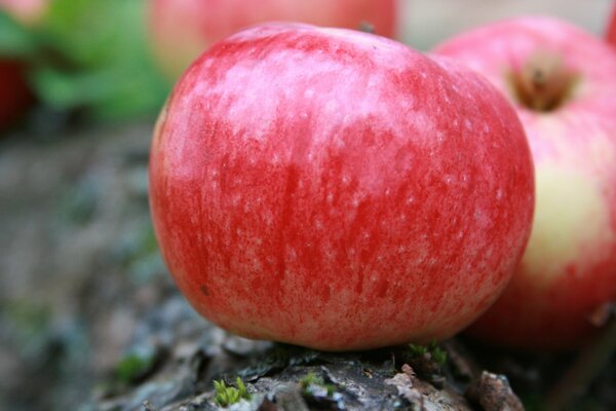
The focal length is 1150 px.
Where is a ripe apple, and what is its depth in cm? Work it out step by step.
Pixel: (338, 190)
Edge pixels: (150, 159), (529, 218)
Size in pixels = sqrt((529 - 150)^2 + (218 - 159)^2) = 384 px
True size ≈ 7.3 cm
Depth = focal length * true size / size in pixels = 1150 * 7.3 / 384 = 21.9 cm
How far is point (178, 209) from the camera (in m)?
0.226
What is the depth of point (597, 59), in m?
0.282
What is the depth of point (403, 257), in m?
0.217
